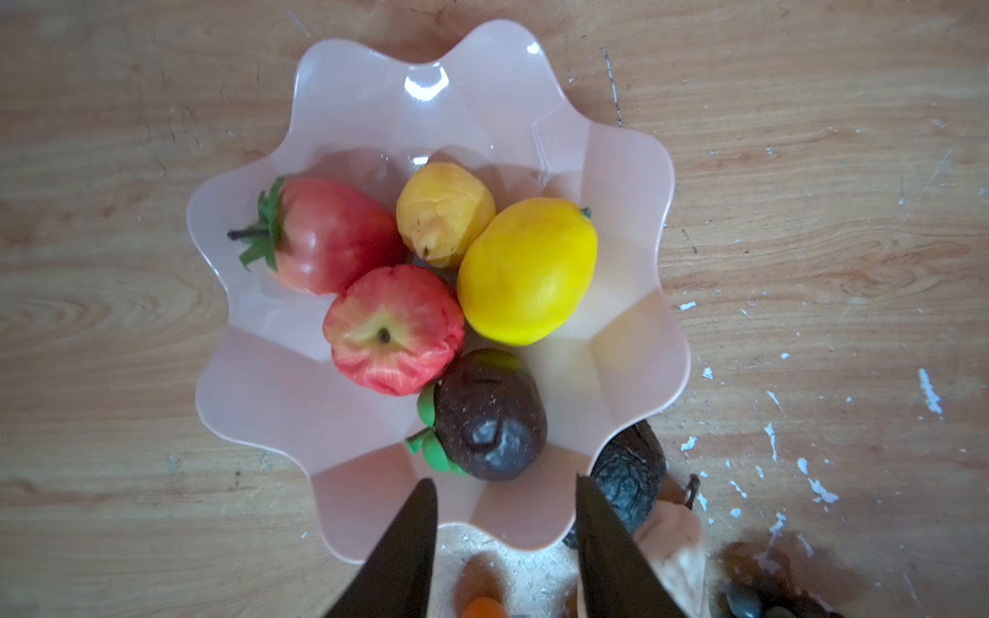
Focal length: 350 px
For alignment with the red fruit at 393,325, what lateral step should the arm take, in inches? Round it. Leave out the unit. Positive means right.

-2

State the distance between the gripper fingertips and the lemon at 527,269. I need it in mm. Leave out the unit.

93

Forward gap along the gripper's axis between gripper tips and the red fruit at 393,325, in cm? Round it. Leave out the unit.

8

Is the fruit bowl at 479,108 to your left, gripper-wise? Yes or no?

yes

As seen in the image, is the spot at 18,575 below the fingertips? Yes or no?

yes

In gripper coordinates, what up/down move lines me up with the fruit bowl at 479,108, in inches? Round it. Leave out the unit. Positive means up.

4

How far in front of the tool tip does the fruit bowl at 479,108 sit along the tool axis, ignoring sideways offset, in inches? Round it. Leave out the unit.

6

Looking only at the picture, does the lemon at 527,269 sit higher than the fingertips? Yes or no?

yes

